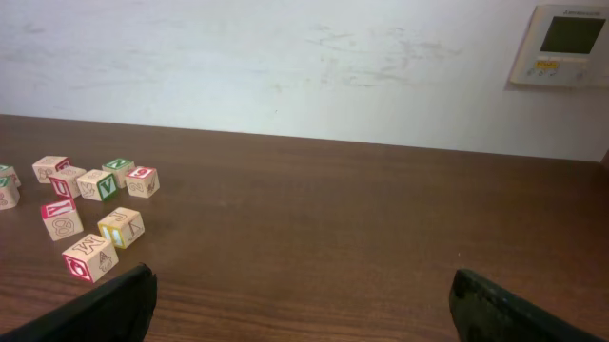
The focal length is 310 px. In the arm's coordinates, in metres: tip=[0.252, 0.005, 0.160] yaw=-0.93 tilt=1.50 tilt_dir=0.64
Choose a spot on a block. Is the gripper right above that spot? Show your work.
Block: pixel (89, 256)
Where the gripper would land: below the image
Error right in the image ≈ -0.194 m
Error up in the image ≈ 0.147 m
Image right, in the arm's axes = (cos(yaw), sin(yaw)) = (cos(-0.93), sin(-0.93)) = (0.598, -0.802)
Image up, in the arm's axes = (-sin(yaw), cos(yaw)) = (0.802, 0.598)
Move = error right · image right + error up · image up = -0.194 · (0.598, -0.802) + 0.147 · (0.802, 0.598) = (0.002, 0.243) m
Goal = tip + move = (0.252, 0.005) + (0.002, 0.243) = (0.254, 0.248) m
Length of the move = √(0.002² + 0.243²) = 0.243 m
Lined up (within 0.02 m)? 0.243 ≥ 0.02, so no
